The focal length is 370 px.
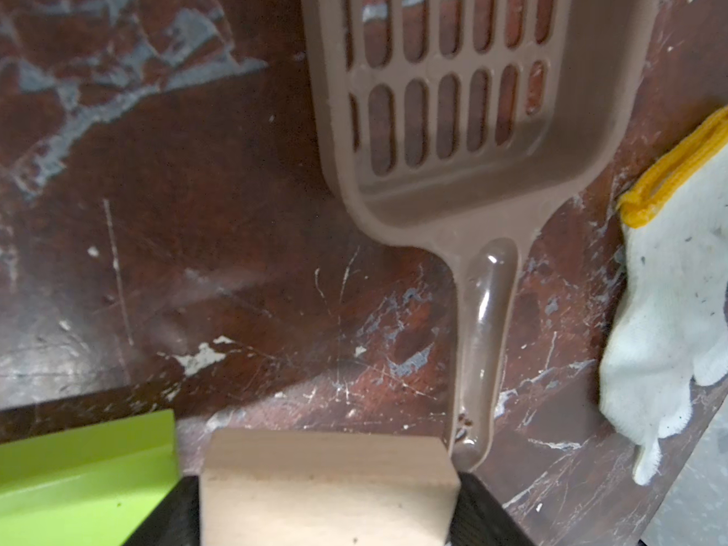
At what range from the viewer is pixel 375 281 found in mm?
120

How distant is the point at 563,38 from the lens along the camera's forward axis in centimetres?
11.6

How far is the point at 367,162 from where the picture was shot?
10.3cm

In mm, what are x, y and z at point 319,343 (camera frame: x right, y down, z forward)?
(-15, 21, 118)

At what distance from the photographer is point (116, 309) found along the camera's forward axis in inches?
3.36

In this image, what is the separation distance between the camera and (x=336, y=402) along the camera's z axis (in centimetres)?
13.0

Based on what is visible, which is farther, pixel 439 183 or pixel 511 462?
pixel 511 462

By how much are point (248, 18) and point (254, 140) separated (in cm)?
2.3

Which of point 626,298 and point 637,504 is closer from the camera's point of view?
point 626,298

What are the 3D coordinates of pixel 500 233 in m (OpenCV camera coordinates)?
(0.036, -0.010, 0.106)

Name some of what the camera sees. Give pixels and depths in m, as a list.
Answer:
- lime block (19,504): 0.075 m
- white glove (695,275): 0.195 m
- tan block (317,471): 0.082 m
- brown slotted scoop (461,126): 0.112 m

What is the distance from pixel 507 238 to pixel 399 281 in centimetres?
3.4

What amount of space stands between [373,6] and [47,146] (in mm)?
77

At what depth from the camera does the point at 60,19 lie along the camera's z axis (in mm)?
64

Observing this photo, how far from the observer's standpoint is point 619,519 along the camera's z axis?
0.331 meters

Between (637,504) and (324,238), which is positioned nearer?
(324,238)

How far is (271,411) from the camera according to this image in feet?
0.387

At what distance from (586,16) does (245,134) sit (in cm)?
9.8
